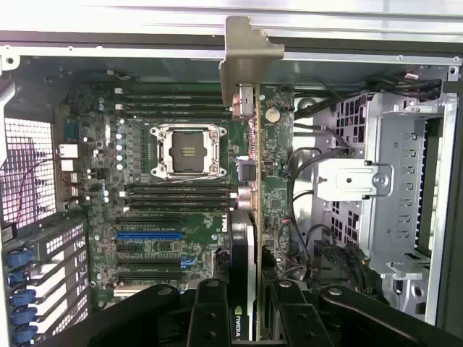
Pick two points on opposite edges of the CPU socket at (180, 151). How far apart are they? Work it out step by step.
Physical span: about 8.8 cm
Edge pixels: (157, 151), (219, 151)
Span in the image = 219 - 157 = 62 px
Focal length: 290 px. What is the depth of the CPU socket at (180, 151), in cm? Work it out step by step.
Depth = focal length * physical span / span in the image = 290 * 8.8 / 62 = 41.2 cm
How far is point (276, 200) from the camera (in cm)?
40.2
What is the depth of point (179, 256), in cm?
41.9
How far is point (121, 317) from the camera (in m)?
0.08
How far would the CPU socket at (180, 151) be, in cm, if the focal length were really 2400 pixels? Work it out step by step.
Depth = focal length * physical span / span in the image = 2400 * 8.8 / 62 = 340.6 cm
